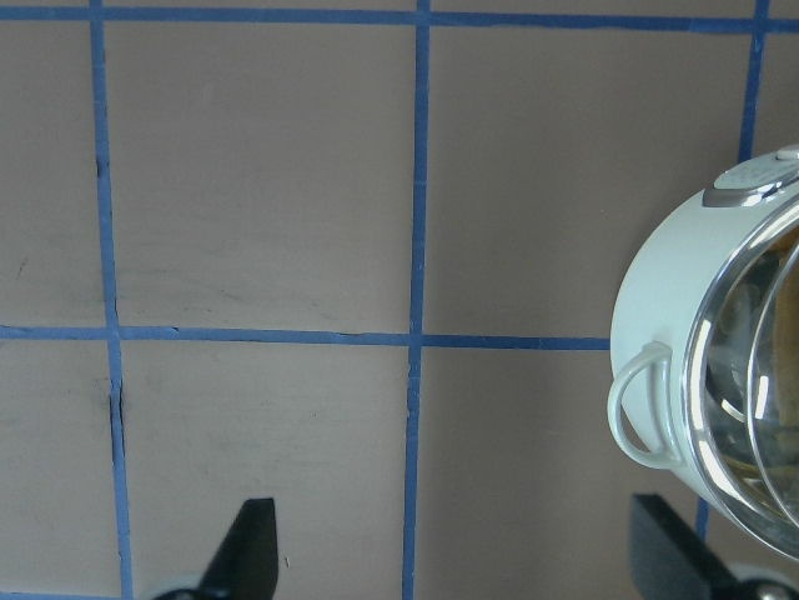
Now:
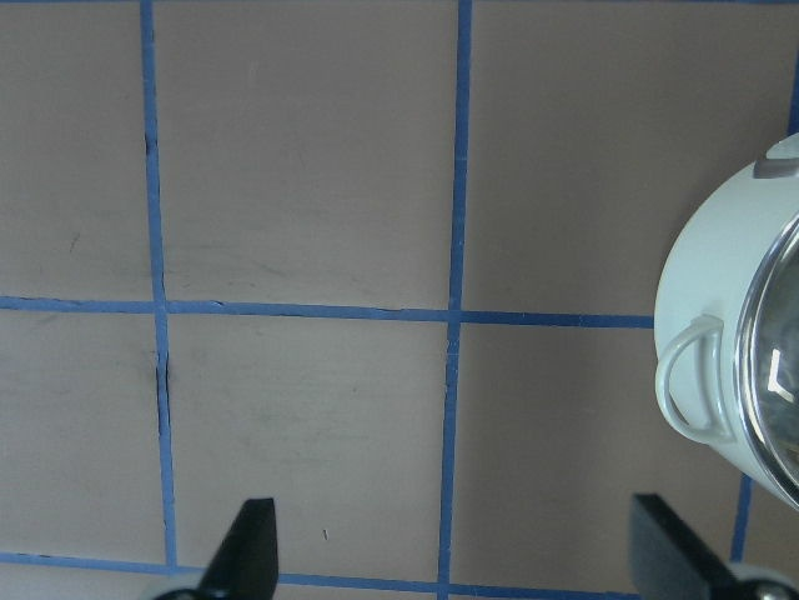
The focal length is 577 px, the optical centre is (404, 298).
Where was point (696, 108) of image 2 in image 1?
[648, 135]
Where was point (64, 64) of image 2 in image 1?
[11, 84]
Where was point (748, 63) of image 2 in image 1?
[698, 91]
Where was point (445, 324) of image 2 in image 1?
[405, 348]
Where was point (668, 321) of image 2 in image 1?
[622, 346]
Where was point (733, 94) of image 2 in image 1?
[684, 121]
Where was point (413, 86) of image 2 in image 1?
[371, 111]
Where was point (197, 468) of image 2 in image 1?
[153, 497]
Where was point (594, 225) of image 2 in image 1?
[552, 249]
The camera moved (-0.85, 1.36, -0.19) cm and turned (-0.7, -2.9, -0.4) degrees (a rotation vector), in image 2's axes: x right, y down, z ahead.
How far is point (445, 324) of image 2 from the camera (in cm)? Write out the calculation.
Same point in image 1: (405, 348)
Lens distortion: small
Without the rotation = (405, 348) rotated by (0.7, 2.9, 0.4) degrees = (434, 341)
Parallax in y = 341 - 324 = 17 px
Pixels from centre = 341 - 298 = 43 px
Depth = (focal length * move down - pixels from centre * move ahead) / parallax = (577 * 1.36 - 43 * (-0.19)) / 17 = (784.72 - (-8.17)) / 17 = 792.89 / 17 = 46.6 cm
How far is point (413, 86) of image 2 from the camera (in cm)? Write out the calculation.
Same point in image 1: (371, 111)
Lens distortion: small
Without the rotation = (371, 111) rotated by (0.7, 2.9, 0.4) degrees = (401, 103)
Parallax in y = 103 - 86 = 17 px
Pixels from centre = 103 - 298 = -195 px
Depth = (focal length * move down - pixels from centre * move ahead) / parallax = (577 * 1.36 - (-195) * (-0.19)) / 17 = (784.72 - 37.05) / 17 = 747.67 / 17 = 44.0 cm
